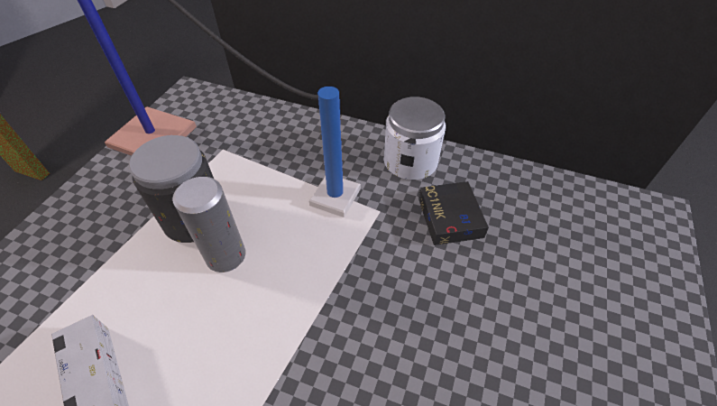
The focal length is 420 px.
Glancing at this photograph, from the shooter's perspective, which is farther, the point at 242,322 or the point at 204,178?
the point at 242,322

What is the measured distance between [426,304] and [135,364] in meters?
0.344

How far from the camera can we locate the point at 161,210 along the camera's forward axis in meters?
0.521

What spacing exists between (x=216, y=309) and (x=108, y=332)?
4.85 inches

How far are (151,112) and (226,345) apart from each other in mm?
457

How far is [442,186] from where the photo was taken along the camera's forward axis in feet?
2.006

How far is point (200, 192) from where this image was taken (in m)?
0.462

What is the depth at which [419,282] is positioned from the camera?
1.776ft

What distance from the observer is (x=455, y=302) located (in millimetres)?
523

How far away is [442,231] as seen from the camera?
560mm

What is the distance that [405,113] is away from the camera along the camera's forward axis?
0.603 metres

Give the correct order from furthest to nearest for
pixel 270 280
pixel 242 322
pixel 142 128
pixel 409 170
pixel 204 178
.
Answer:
pixel 142 128, pixel 409 170, pixel 270 280, pixel 242 322, pixel 204 178

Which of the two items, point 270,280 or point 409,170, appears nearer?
point 270,280

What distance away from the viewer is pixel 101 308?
1.707 feet

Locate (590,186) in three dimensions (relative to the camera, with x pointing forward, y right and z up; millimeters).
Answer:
(647, 363, 26)

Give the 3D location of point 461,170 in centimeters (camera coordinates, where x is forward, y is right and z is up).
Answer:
(67.0, 16.6, 5.3)

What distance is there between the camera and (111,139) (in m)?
0.693

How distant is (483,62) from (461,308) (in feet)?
1.502

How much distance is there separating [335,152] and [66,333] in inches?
14.37

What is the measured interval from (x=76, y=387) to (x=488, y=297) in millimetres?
465

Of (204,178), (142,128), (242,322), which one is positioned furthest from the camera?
(142,128)

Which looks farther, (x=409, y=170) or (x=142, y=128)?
(x=142, y=128)

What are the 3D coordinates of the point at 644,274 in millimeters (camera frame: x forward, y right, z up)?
(548, 380, -95)
